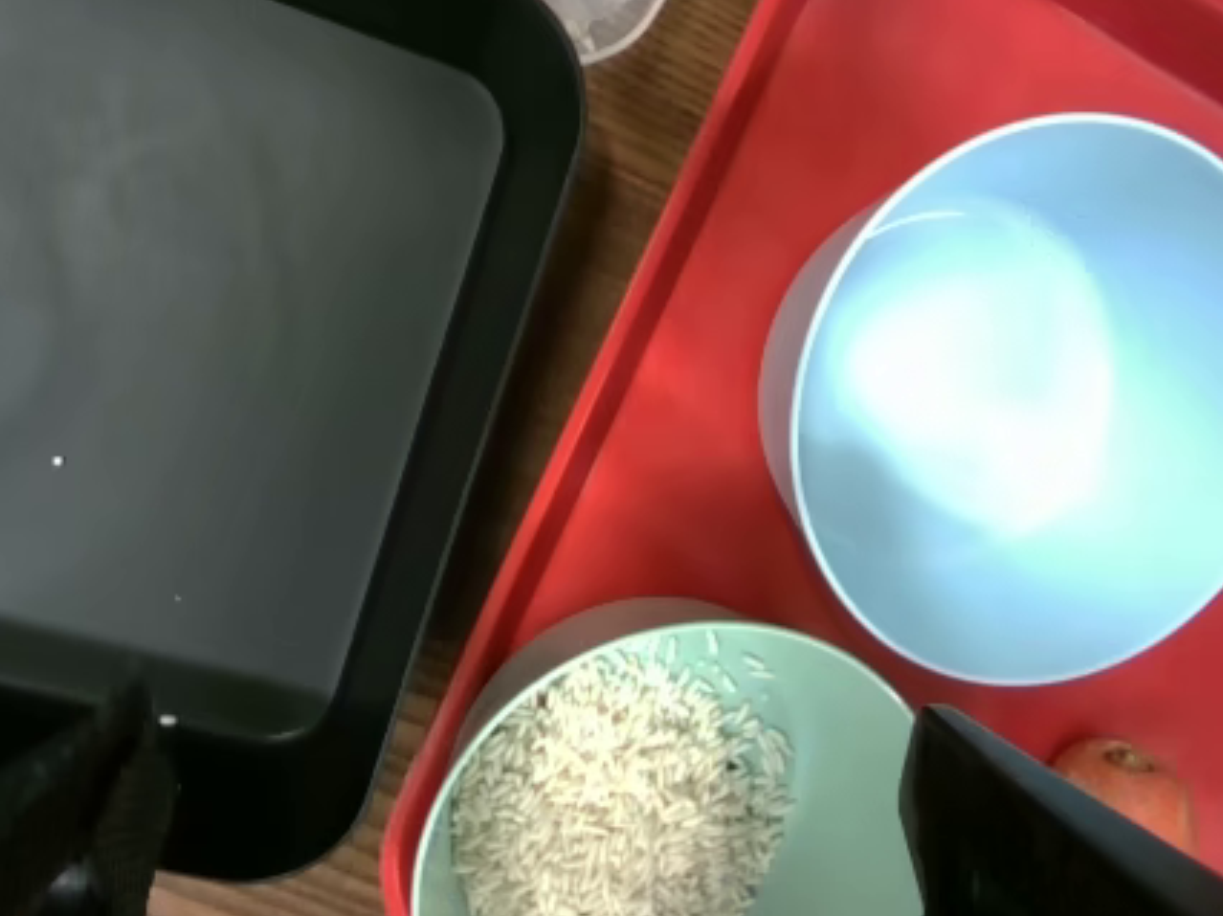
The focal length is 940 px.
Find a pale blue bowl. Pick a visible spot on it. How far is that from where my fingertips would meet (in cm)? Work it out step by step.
Where the fingertips would meet: at (526, 755), depth: about 9.5 cm
Pale blue bowl: at (1034, 397), depth: about 24.1 cm
Ahead = object depth - fingertip depth = 24.1 - 9.5 = 14.6 cm
Right of the fingertips: about 13.1 cm
Down from the fingertips: about -4.1 cm
Total distance = sqrt(ahead^2 + right^2 + down^2) = sqrt(14.6^2 + 13.1^2 + (-4.1)^2) = 20.0 cm
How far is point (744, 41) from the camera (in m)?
0.204
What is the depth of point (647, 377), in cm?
22.7
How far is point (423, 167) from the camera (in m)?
0.212
